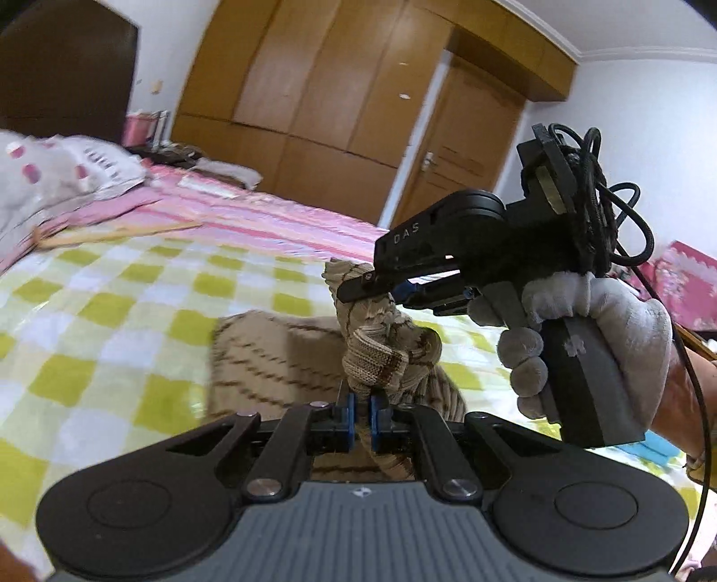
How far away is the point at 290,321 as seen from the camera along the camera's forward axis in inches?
15.50

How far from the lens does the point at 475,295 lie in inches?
8.50

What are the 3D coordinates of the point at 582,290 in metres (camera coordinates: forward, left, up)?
(0.141, -0.111, 0.010)

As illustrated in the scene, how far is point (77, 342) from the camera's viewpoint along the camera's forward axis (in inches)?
9.06

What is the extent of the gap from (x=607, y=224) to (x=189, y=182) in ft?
3.958

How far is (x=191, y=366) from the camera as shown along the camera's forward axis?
27.0cm

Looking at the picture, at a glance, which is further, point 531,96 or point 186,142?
point 531,96

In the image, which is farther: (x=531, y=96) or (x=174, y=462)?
(x=531, y=96)

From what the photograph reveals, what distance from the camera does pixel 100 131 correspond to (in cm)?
83.0

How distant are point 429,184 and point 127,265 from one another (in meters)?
2.910

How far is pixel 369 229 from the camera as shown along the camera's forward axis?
1.224 metres

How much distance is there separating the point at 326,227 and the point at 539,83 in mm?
2824

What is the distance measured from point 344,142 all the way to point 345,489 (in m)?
2.396

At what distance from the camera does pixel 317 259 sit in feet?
2.267

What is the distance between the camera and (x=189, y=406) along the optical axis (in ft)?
0.767

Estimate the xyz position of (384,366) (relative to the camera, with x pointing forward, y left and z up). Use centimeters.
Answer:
(14.7, -1.0, -2.5)

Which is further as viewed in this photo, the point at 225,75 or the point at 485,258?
the point at 225,75
